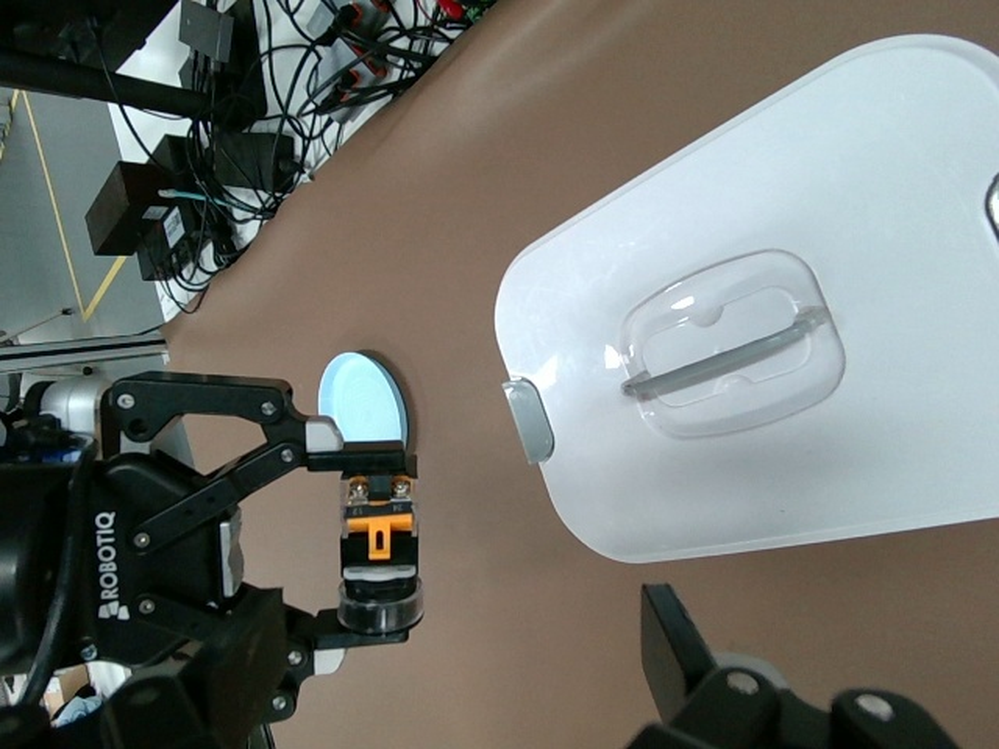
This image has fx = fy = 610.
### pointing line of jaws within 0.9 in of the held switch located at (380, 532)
No.

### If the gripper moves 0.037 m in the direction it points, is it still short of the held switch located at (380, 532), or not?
Yes.

